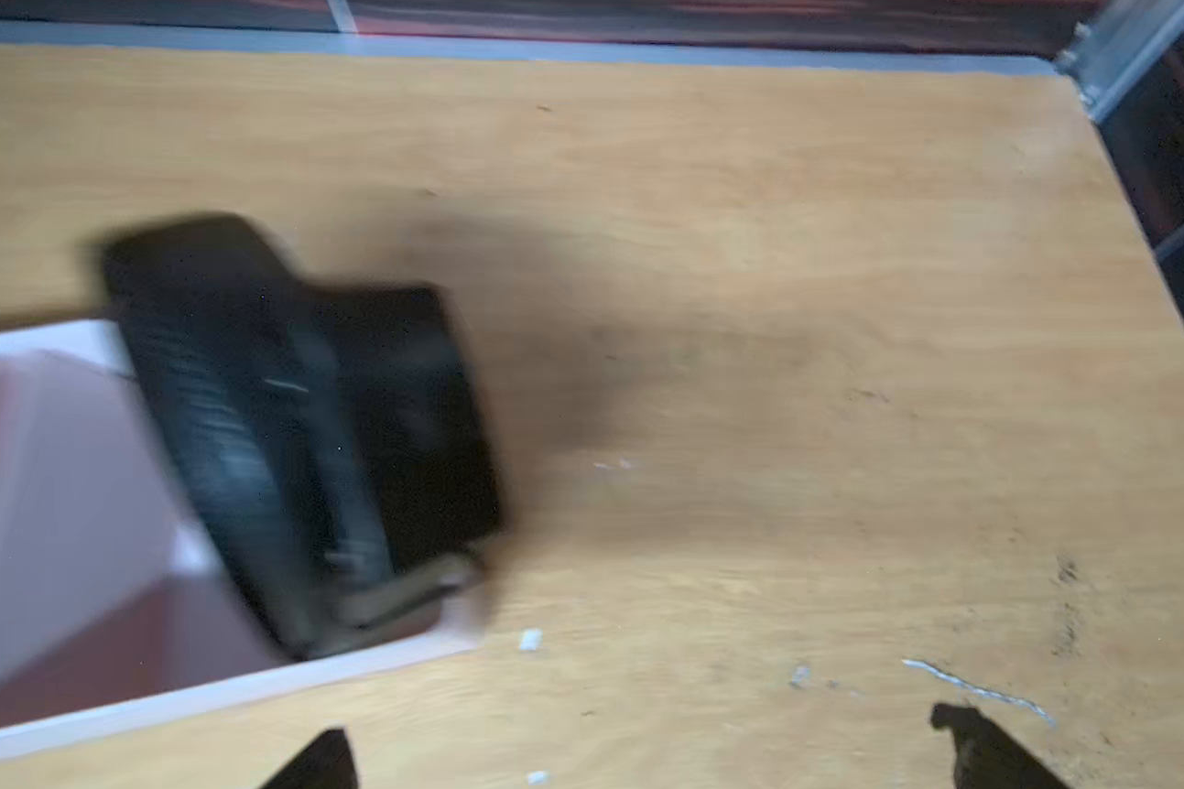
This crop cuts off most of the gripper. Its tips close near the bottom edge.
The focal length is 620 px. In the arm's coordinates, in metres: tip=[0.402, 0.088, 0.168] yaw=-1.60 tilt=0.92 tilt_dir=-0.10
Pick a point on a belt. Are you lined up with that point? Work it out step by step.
Belt: pixel (283, 432)
Where the gripper would land, going straight down: (598, 744)
Offset right in the picture ≈ -0.077 m
Offset up in the picture ≈ 0.058 m
Picture right, in the arm's axes = (cos(yaw), sin(yaw)) = (cos(-1.60), sin(-1.60)) = (-0.029, -1.000)
Picture up, in the arm's axes = (-sin(yaw), cos(yaw)) = (1.000, -0.029)
Move = offset right × picture right + offset up × picture up = -0.077 × (-0.029, -1.000) + 0.058 × (1.000, -0.029) = (0.060, 0.075) m
New position = tip + move = (0.402, 0.088) + (0.060, 0.075) = (0.462, 0.163) m
Distance to move = √(0.060² + 0.075²) = 0.096 m
Lined up (within 0.02 m)? 0.096 ≥ 0.02, so no
